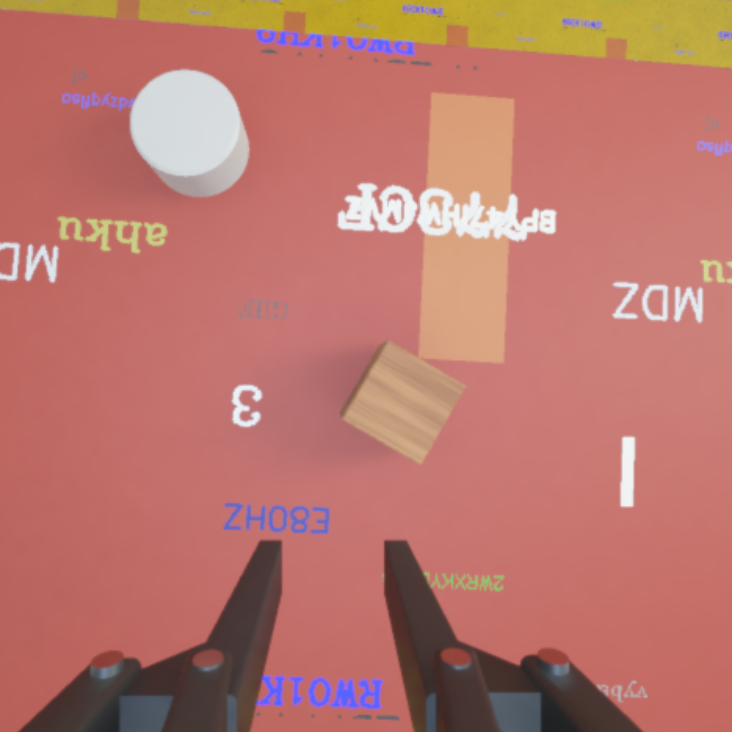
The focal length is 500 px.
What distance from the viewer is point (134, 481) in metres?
0.221

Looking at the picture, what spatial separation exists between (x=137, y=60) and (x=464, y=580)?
28.6 centimetres

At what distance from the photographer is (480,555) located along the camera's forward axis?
23.3 centimetres

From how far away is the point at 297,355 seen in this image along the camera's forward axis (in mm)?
228

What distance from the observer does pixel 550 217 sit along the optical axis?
0.239 meters

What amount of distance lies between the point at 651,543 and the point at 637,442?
0.047 metres

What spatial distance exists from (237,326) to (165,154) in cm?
7.8

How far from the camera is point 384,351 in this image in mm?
195

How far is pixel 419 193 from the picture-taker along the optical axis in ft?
0.769

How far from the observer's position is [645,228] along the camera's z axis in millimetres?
243

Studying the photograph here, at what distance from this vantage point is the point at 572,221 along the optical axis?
0.788 ft

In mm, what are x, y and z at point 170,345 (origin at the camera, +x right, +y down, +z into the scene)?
(-90, -10, 224)

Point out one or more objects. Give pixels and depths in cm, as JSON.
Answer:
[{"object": "cylinder", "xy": [190, 132], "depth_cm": 20.0}, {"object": "cube", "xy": [402, 402], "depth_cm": 19.5}]

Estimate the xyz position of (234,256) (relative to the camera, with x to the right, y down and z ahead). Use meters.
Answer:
(-0.061, -0.051, 0.227)

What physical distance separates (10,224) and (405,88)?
0.195m

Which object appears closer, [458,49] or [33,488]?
[33,488]
